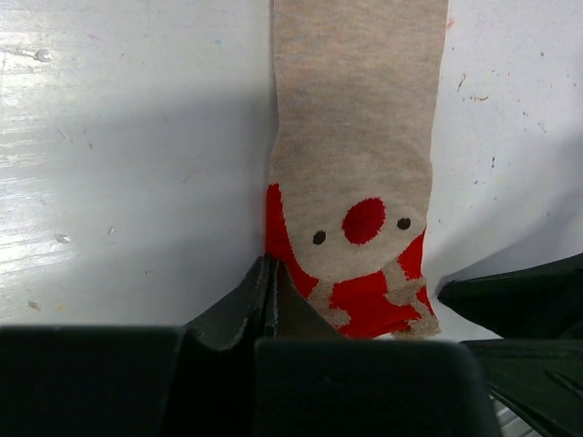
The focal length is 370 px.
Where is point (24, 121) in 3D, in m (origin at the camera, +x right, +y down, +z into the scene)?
(-0.078, -0.028, 0.105)

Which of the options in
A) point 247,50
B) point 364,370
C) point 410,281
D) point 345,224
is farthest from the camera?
point 410,281

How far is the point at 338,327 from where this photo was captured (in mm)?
163

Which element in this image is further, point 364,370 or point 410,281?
point 410,281

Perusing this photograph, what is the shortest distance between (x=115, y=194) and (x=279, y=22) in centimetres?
8.3

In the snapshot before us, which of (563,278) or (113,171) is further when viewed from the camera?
(563,278)

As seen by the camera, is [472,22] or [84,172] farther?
[472,22]

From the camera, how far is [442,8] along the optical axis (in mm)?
163

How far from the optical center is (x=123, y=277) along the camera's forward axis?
5.08 inches

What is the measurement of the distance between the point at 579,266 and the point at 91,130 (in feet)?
0.743

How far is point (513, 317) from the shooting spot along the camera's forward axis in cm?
20.0

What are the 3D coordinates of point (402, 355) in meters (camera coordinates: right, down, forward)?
(0.010, 0.012, 0.033)

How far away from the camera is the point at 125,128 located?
0.386 ft

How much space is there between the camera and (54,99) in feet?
0.352

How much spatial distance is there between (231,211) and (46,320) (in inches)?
2.87

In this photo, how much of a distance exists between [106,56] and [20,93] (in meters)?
0.026

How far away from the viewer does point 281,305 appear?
9.5 centimetres

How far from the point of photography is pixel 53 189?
0.370 ft

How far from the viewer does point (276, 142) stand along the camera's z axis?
0.465 ft

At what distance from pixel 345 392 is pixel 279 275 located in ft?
0.300

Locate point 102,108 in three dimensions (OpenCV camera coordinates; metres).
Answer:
(-0.059, -0.034, 0.113)

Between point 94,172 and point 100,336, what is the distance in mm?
98

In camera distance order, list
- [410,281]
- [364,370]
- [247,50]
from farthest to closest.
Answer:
1. [410,281]
2. [247,50]
3. [364,370]
